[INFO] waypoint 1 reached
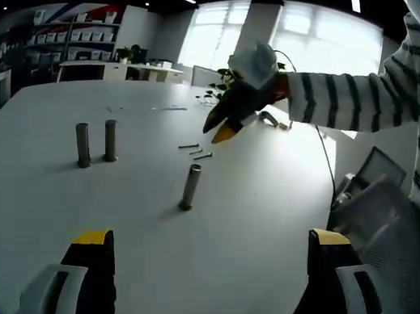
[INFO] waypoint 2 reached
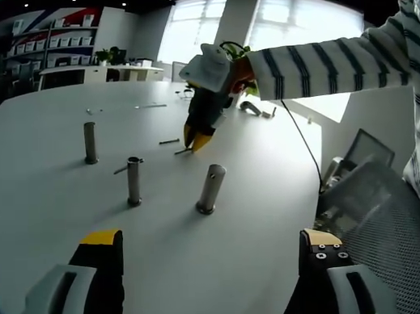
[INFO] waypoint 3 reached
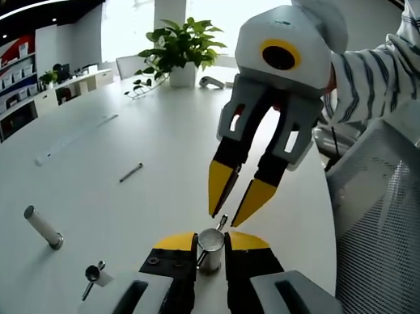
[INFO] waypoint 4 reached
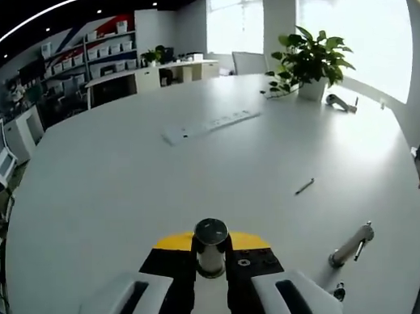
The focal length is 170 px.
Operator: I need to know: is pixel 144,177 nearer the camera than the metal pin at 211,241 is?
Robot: no
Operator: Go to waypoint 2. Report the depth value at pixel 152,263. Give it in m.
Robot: 0.13m
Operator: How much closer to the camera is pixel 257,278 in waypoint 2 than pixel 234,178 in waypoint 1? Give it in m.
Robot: 0.17m
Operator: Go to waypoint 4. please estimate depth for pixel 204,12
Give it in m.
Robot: 3.01m
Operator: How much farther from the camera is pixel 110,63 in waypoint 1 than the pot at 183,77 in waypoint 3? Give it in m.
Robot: 1.34m
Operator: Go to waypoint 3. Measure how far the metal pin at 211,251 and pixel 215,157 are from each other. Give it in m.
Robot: 0.08m
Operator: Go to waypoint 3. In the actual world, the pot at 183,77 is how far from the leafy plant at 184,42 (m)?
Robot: 0.17m
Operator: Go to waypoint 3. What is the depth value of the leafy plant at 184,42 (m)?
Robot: 0.63m
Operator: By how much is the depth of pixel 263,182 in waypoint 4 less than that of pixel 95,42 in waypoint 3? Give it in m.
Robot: 2.44m
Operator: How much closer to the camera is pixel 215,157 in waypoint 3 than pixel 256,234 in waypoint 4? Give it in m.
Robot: 0.04m
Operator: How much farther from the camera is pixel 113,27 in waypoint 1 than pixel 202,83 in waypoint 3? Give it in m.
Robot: 2.38m
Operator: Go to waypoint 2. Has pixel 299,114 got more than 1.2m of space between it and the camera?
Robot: yes
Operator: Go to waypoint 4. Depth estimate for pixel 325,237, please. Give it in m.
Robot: 0.17m
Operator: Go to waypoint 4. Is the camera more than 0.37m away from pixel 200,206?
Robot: no
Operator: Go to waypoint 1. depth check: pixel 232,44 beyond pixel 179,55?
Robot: no
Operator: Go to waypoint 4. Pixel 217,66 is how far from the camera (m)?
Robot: 2.86m
